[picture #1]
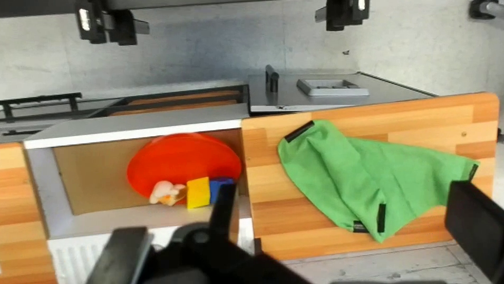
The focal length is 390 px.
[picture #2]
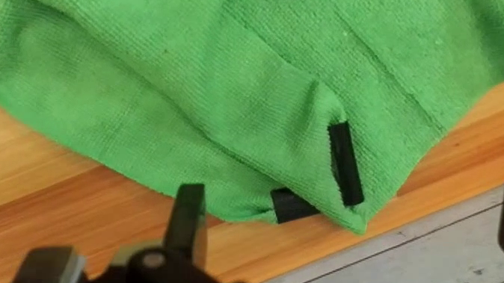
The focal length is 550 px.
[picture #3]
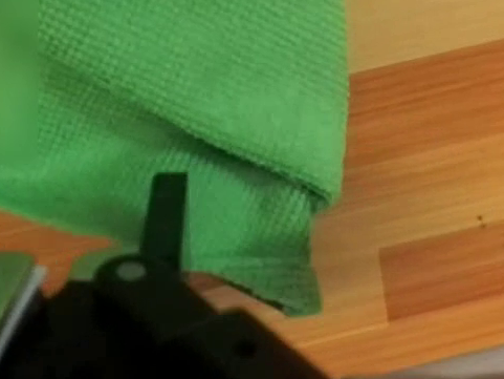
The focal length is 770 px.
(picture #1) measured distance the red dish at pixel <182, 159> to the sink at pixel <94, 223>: 18.7 centimeters
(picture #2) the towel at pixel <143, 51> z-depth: 24.5 centimeters
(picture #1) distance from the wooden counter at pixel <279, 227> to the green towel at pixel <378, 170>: 18.4 centimeters
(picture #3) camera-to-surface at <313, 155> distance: 19.6 centimeters
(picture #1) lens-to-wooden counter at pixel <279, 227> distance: 62.3 centimeters
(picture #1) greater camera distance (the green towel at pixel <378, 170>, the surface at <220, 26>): the surface at <220, 26>
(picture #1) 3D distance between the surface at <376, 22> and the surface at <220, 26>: 45.9 centimeters
